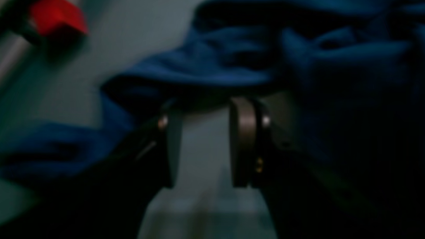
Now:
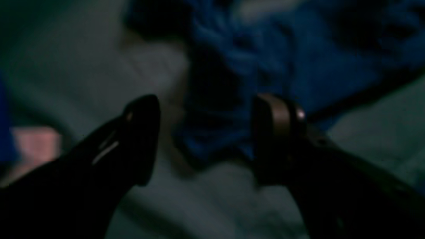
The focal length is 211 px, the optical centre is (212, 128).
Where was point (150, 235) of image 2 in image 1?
out of view
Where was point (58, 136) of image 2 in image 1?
out of view
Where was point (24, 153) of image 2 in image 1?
out of view
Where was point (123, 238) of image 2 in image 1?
out of view
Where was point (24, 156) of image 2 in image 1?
out of view
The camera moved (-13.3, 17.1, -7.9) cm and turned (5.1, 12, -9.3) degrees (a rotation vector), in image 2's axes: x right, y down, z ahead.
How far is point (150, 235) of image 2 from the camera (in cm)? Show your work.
Same point in image 1: out of view, so can't triangulate
Estimated depth ~ 23.0 cm
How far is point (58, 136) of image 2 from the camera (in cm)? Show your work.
Same point in image 1: out of view, so can't triangulate
Estimated depth ~ 24.4 cm
